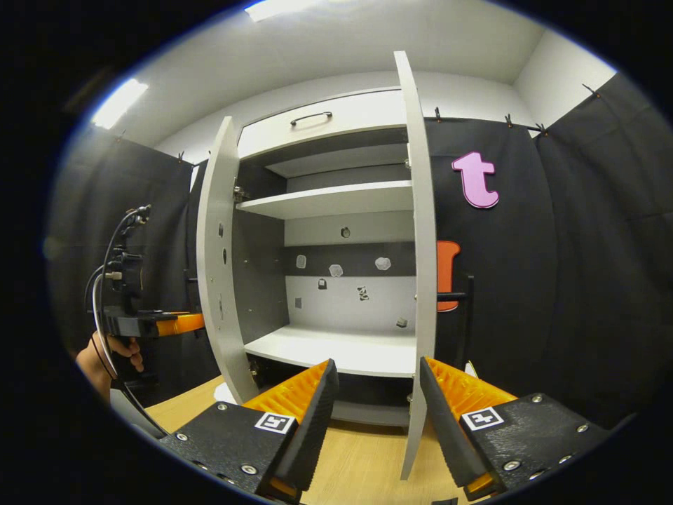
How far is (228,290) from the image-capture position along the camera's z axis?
269 mm

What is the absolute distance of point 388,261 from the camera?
0.317m

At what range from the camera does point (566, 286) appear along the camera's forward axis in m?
0.247

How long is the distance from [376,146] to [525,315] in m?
0.420

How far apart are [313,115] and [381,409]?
17.27 inches

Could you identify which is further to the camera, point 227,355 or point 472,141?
point 472,141

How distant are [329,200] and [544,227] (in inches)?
15.84

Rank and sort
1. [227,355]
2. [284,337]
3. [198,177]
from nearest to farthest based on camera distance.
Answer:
[227,355]
[284,337]
[198,177]

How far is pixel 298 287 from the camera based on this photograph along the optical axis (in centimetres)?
37.7

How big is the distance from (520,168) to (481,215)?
16.3cm

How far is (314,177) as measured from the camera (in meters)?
0.367

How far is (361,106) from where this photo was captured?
0.218 m

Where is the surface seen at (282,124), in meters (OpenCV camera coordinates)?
(-0.085, -0.202, 0.263)

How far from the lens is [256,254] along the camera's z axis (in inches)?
13.16

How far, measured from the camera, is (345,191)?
0.230m

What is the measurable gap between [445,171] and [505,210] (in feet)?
0.474

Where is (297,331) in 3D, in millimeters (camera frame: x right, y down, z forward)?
(-68, 146, 349)

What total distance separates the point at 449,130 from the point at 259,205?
1.374 ft

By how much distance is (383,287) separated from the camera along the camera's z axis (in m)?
0.322

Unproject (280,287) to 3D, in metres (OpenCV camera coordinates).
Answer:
(-0.098, 0.068, 0.377)

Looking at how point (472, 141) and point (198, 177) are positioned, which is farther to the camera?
point (198, 177)

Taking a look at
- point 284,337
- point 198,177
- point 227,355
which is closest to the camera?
point 227,355
